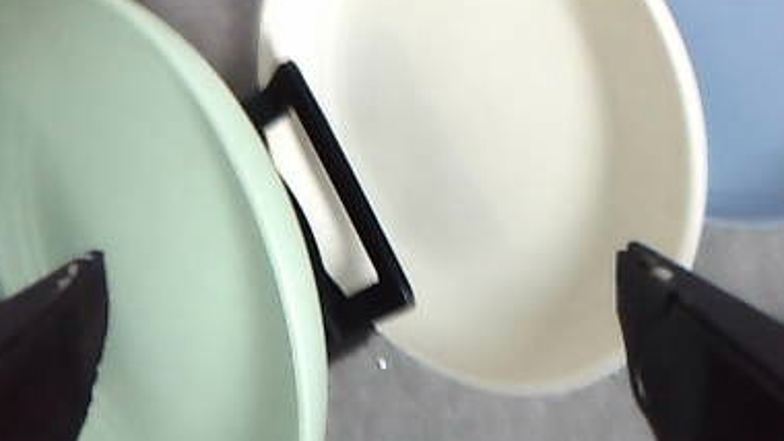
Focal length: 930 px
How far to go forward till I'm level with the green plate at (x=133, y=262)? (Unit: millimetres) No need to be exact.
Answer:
154
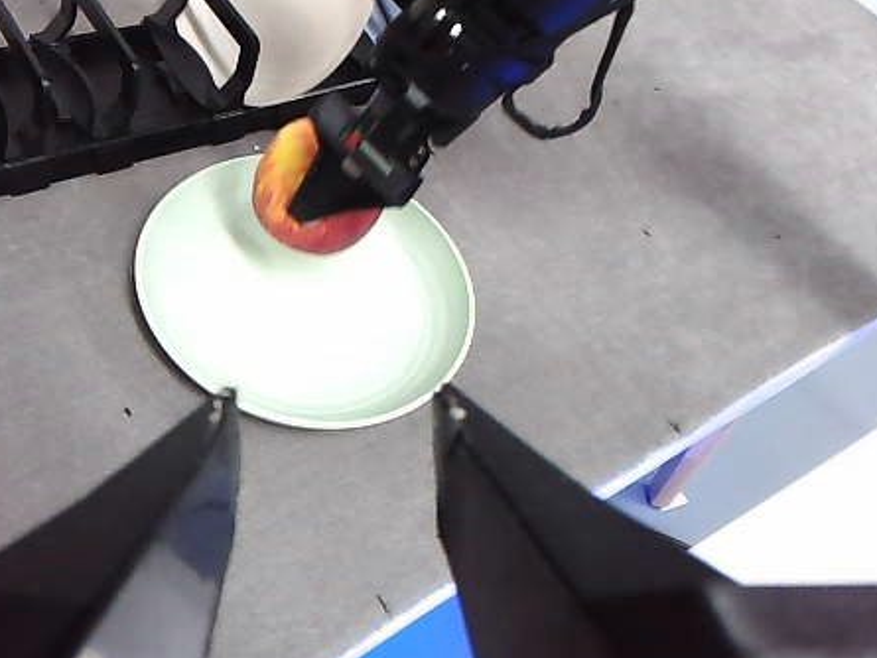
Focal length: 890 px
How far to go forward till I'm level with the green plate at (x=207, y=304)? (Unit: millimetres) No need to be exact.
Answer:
355
